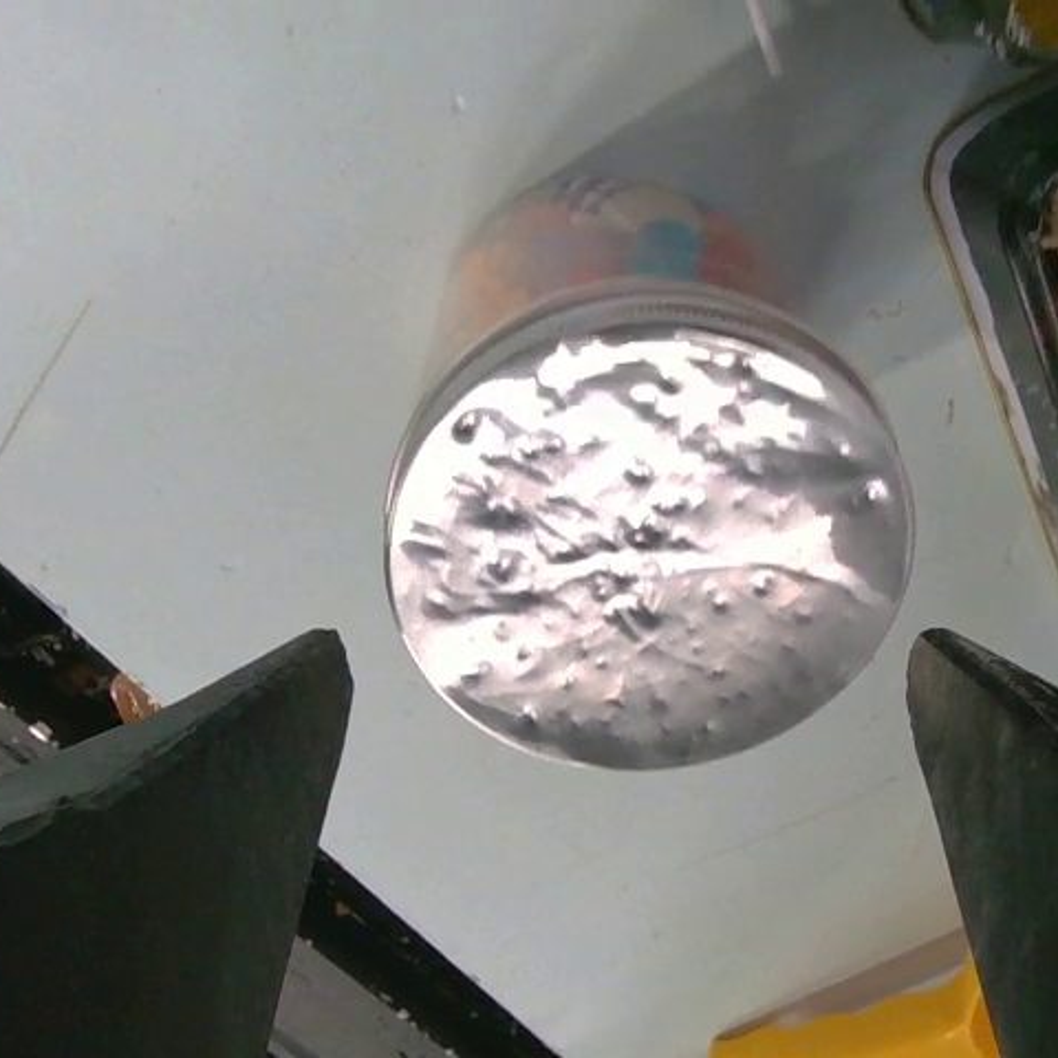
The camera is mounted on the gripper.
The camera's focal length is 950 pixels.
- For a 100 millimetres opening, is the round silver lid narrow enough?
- yes
